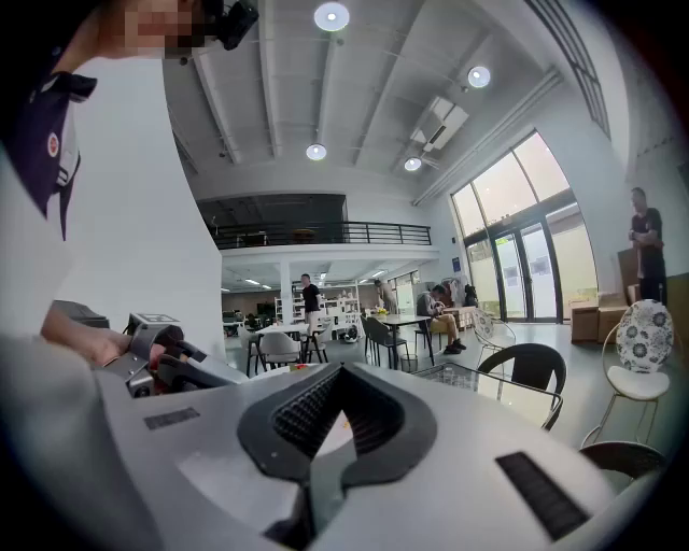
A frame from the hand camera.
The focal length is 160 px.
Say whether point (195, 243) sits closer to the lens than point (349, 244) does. Yep.
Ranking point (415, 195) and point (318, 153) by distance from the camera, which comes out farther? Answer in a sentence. In this photo, of point (415, 195) and point (318, 153), the more distant one is point (415, 195).
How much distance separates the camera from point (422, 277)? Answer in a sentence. The distance between the lens and point (422, 277) is 586 cm.
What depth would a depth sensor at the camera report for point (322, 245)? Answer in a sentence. The depth of point (322, 245) is 415 cm.
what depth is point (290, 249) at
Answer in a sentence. The picture puts point (290, 249) at a depth of 397 cm.
